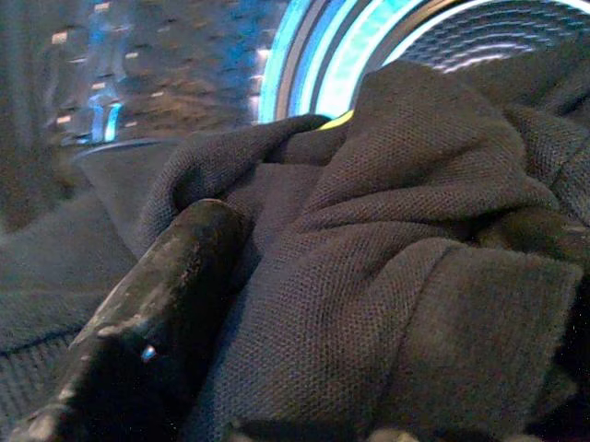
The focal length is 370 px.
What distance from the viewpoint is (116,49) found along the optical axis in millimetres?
338

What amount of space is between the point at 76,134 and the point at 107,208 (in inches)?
10.60

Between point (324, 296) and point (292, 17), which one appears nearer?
point (324, 296)

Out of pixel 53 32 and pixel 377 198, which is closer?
pixel 377 198

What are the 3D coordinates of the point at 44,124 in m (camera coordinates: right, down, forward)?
(-0.195, -0.071, 0.287)

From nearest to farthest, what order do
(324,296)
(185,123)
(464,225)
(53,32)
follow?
(324,296), (464,225), (53,32), (185,123)

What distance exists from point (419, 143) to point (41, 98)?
315 millimetres

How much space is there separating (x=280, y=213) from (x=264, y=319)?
3.4cm

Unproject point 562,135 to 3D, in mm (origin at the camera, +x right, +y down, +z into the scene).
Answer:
(64, -19, 89)

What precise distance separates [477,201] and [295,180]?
0.142ft

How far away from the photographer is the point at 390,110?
0.085 m

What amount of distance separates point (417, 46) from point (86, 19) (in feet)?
1.303

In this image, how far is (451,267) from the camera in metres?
0.063

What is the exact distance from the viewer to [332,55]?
0.509 m

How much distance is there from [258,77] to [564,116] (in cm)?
45.1

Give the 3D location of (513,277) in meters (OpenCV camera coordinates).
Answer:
(0.036, 0.010, 0.061)

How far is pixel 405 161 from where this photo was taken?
3.17 inches

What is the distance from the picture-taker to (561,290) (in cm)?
5.8

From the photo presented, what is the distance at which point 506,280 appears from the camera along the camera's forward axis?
0.061 metres

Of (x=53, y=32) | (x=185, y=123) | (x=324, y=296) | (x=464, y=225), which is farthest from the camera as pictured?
(x=185, y=123)

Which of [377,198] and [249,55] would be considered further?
[249,55]

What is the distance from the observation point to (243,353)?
6.0 centimetres

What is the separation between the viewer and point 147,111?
1.272ft
